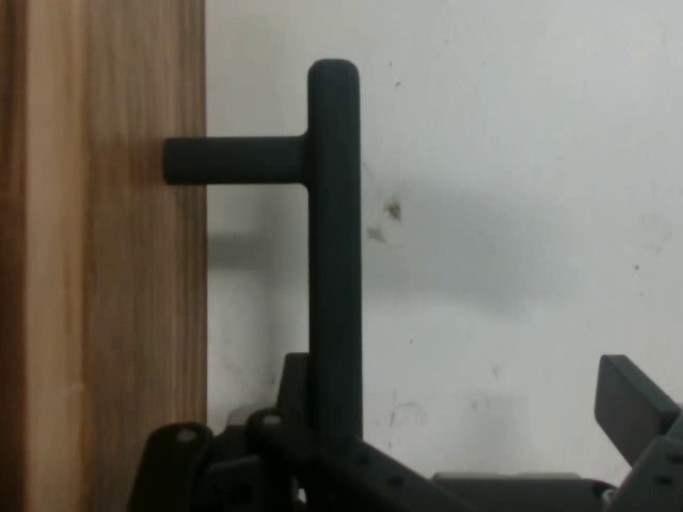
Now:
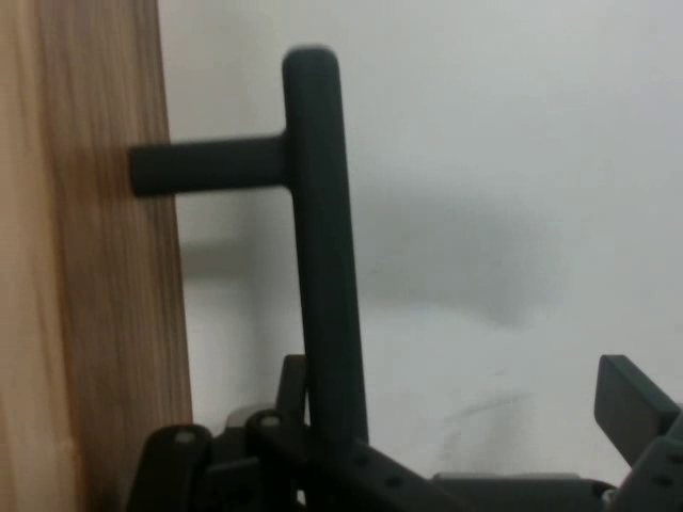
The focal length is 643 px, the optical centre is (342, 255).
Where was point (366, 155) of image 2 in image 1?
[631, 146]
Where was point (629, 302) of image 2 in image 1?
out of view
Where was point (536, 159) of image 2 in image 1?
out of view
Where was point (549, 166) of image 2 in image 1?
out of view
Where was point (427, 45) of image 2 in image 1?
out of view
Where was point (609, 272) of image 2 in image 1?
out of view
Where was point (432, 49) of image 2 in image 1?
out of view
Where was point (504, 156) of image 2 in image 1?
out of view
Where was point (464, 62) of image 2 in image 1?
out of view
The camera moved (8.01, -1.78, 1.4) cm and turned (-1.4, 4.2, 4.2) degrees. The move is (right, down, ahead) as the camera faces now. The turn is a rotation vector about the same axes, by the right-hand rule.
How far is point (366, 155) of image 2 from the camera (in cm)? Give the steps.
Same point in image 1: (631, 146)
Lens distortion: small
Without the rotation = (631, 146) rotated by (1.4, -4.2, -4.2) degrees = (568, 114)
Parallax in x = 568 - 366 = 202 px
Pixels from centre = 568 - 342 = 226 px
Depth = (focal length * move right - pixels from centre * move ahead) / parallax = (643 * 8.01 - 226 * 1.4) / 202 = (5150.43 - 316.4) / 202 = 4834.03 / 202 = 23.9 cm
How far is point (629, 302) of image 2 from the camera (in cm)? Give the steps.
Same point in image 1: out of view, so can't triangulate
Estimated depth: about 25.0 cm
